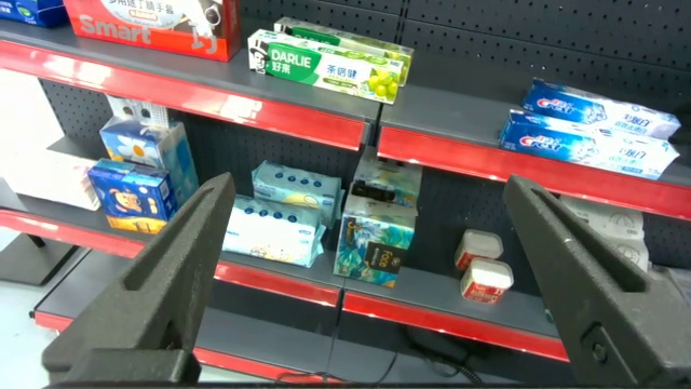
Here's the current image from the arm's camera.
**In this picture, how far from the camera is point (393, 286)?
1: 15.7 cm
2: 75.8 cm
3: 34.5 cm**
2

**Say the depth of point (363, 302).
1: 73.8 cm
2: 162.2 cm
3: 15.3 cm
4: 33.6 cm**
1

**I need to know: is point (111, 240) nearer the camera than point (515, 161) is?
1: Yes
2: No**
2

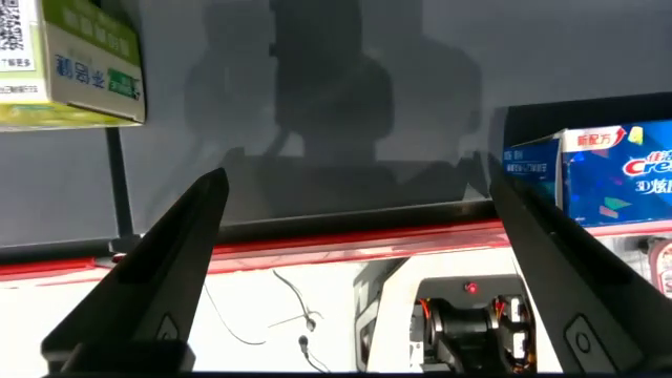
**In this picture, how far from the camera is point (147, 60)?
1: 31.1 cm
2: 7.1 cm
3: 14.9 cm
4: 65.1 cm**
3

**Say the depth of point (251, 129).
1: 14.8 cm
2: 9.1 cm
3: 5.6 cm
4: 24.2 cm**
1

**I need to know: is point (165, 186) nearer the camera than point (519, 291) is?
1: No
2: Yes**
2

